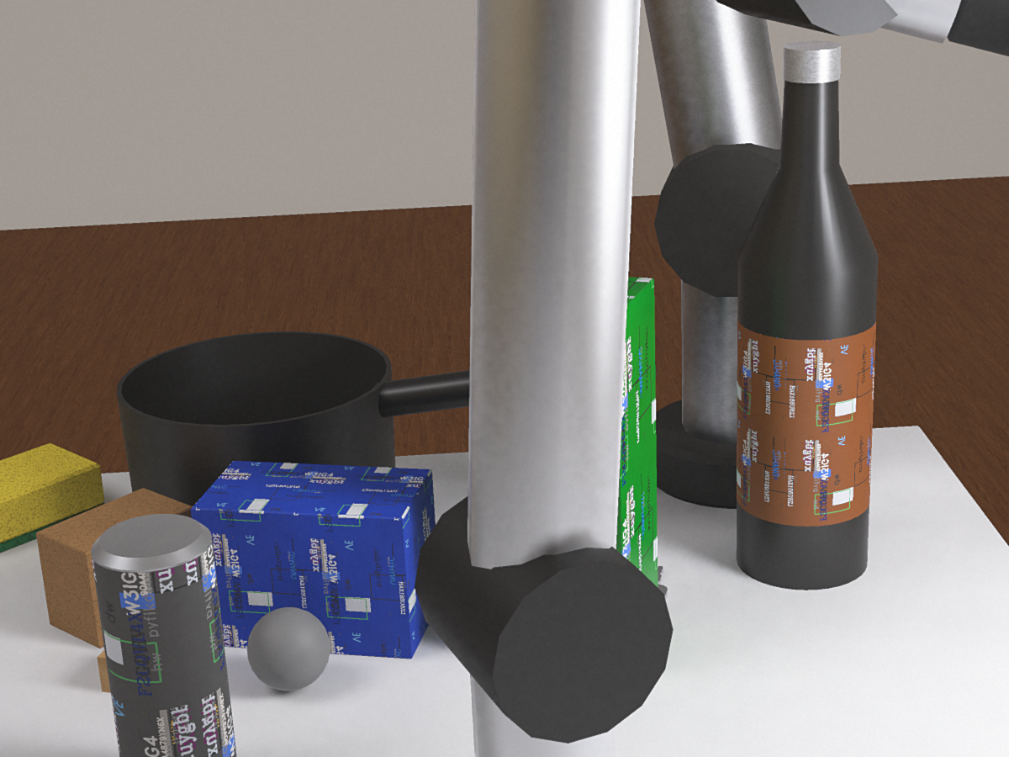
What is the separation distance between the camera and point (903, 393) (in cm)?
383.1

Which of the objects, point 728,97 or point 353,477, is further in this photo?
point 728,97

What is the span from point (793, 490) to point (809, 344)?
0.087 m

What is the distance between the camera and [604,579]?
62.4cm

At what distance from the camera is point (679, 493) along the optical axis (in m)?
1.081

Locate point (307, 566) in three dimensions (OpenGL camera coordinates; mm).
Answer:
(-105, -100, -903)

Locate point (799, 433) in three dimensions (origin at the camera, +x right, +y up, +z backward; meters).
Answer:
(0.162, -0.030, -0.934)

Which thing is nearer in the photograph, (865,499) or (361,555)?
(361,555)

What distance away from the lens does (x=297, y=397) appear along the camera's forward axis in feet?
3.776

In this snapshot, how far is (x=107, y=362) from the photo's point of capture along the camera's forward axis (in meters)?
4.254

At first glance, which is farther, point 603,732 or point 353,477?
point 353,477

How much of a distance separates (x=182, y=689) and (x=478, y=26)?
338mm

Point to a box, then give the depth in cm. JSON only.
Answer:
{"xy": [321, 550], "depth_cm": 89.8}

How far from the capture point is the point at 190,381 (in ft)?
3.698

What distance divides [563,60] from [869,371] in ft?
1.388

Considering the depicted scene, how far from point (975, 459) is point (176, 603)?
2.940 m

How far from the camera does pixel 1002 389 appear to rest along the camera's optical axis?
12.547ft

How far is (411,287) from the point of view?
15.571 feet
